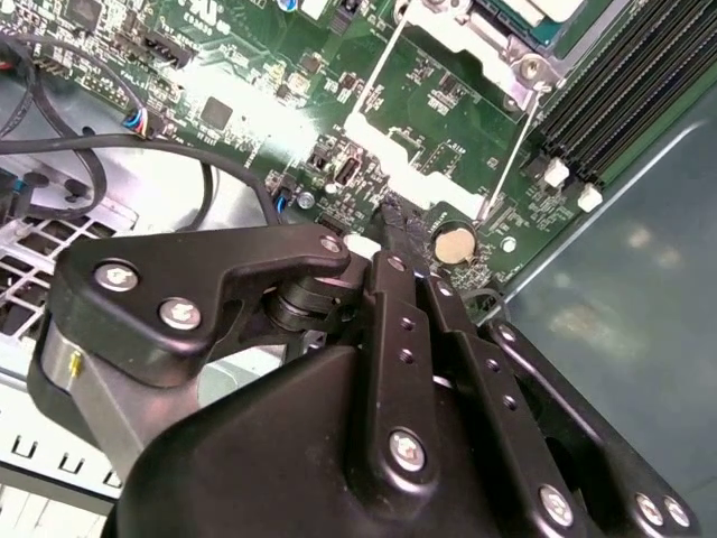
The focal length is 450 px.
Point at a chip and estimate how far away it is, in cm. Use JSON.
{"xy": [215, 114], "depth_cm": 18.7}
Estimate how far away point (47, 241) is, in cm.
19.6
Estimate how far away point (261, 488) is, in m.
0.055
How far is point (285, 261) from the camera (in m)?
0.099
